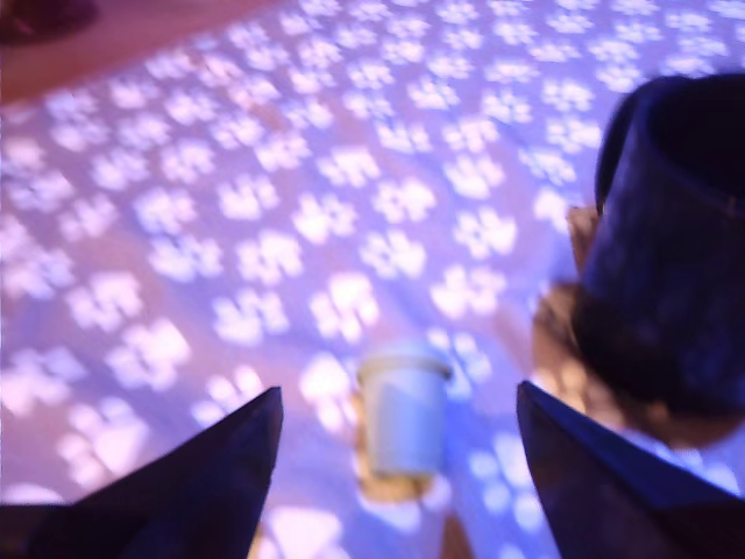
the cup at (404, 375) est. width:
27mm
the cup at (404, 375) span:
43mm
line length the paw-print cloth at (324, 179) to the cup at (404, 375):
157mm
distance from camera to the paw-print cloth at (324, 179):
301mm
